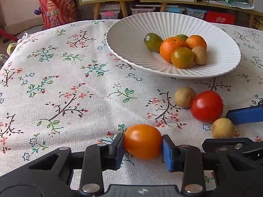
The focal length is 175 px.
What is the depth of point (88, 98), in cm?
20.5
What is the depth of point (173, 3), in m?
1.048
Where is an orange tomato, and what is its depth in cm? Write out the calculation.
Location: (143, 141)
Opposite edges: (143, 124), (143, 160)
Size in pixels = 160 - 124 = 36 px
Real size: about 3.1 cm
Depth = focal length * real size / size in pixels = 175 * 3.1 / 36 = 15.1 cm
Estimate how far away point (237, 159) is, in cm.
8.1
